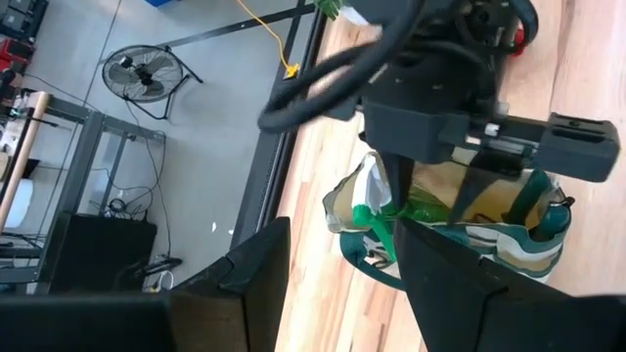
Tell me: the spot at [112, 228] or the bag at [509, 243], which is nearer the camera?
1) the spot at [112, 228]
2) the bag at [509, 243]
2
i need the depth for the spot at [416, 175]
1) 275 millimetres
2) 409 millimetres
1
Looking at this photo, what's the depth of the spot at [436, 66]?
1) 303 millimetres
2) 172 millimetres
2
